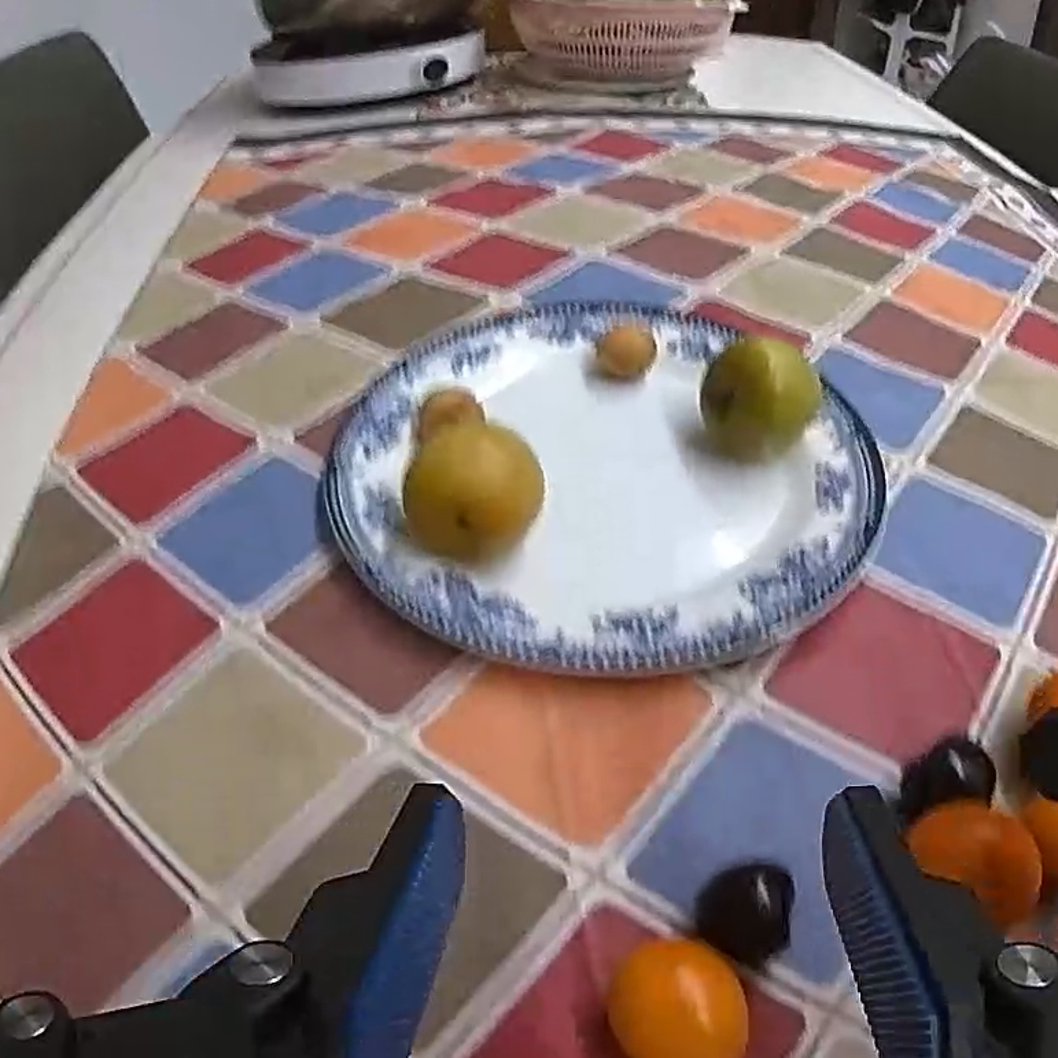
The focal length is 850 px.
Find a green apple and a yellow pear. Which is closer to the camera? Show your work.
Green apple: at (760, 397), depth ≈ 32.0 cm
Yellow pear: at (472, 490), depth ≈ 26.9 cm
Depths: 26.9 < 32.0
Closer: yellow pear
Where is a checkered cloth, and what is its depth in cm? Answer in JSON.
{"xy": [518, 758], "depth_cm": 24.9}
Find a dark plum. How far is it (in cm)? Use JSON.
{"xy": [747, 911], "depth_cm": 20.0}
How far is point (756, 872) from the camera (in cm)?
20.6
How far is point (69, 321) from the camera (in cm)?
41.5
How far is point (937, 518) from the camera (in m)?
0.336
